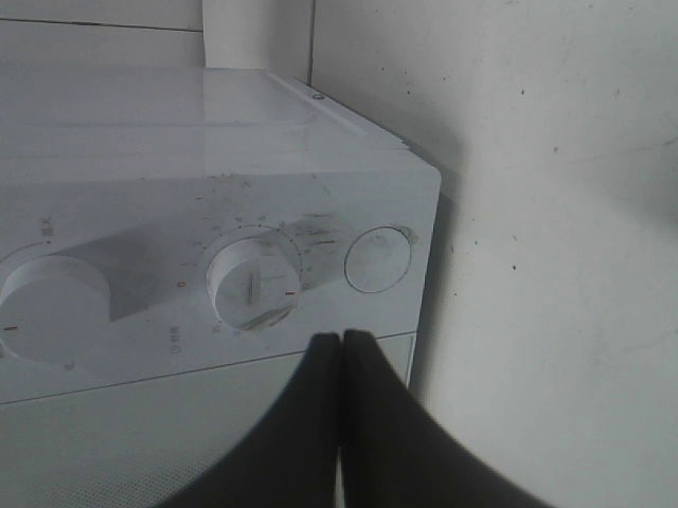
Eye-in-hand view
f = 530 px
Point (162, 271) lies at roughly 215 mm from the camera.
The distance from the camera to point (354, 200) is 235 mm.
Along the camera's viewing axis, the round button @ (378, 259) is 253 mm out.
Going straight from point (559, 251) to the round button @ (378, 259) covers 82 mm.
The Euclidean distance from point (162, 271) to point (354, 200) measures 86 mm.
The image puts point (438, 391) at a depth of 298 mm.
